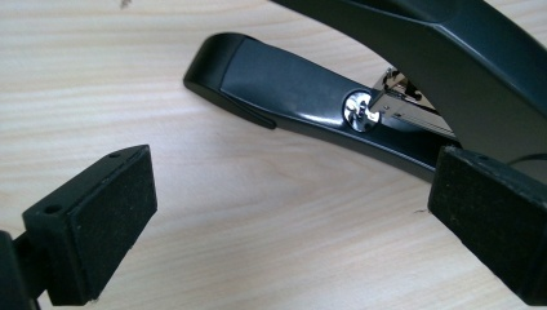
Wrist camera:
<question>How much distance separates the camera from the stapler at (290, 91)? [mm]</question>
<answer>169 millimeters.</answer>
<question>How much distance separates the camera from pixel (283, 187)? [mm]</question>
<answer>160 millimeters.</answer>
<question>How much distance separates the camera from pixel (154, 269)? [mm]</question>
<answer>137 millimeters.</answer>
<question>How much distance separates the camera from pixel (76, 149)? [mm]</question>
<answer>149 millimeters.</answer>
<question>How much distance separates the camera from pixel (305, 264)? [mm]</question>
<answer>149 millimeters.</answer>
